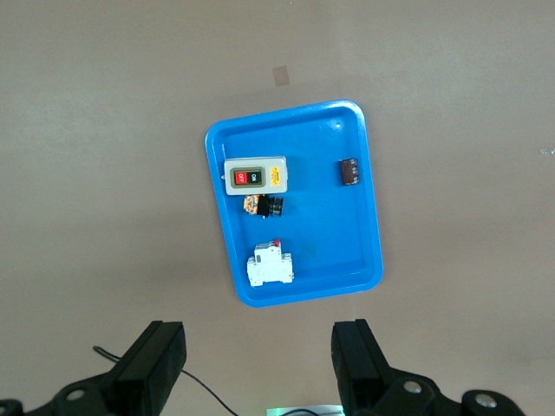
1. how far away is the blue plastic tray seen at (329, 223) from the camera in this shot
605 mm
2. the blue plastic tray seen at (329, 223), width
261 mm
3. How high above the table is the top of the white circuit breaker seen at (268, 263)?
37 mm
